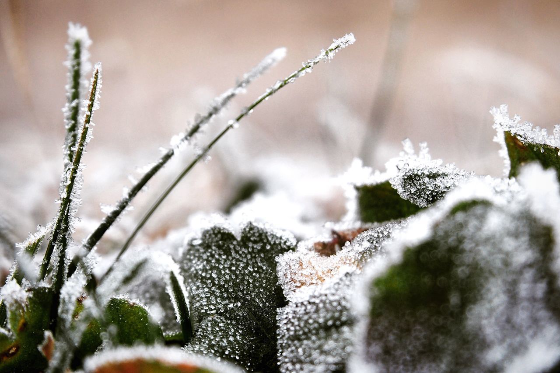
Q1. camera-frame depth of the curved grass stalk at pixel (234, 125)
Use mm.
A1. The curved grass stalk at pixel (234, 125) sits about 91 mm away.

